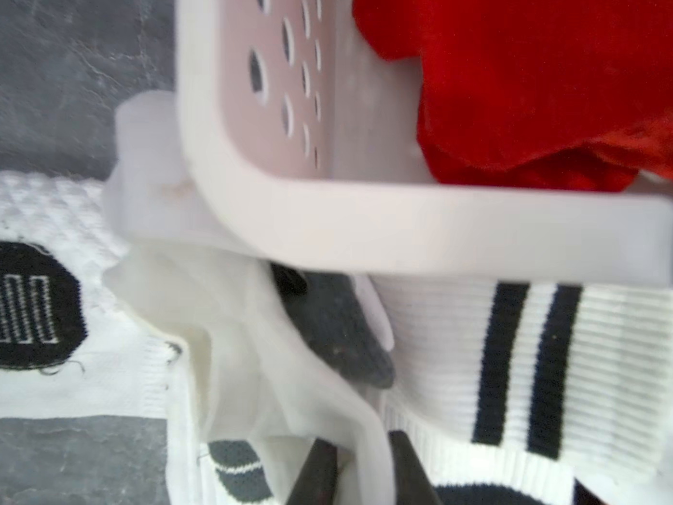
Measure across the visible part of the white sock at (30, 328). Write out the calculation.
Physical size ≈ 8.8 cm
Edge pixels: (30, 174), (31, 417)
Apparent size = √((31 - 30)² + (417 - 174)²) = 243 px
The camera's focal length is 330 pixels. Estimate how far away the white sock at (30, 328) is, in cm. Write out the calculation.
Distance from the camera = focal length × physical size / apparent size = 330 × 8.8 / 243 = 12.0 cm
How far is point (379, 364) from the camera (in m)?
0.080
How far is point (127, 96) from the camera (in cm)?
12.9
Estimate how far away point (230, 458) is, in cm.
11.4
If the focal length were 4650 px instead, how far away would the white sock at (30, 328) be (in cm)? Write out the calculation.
Distance from the camera = focal length × physical size / apparent size = 4650 × 8.8 / 243 = 168.4 cm
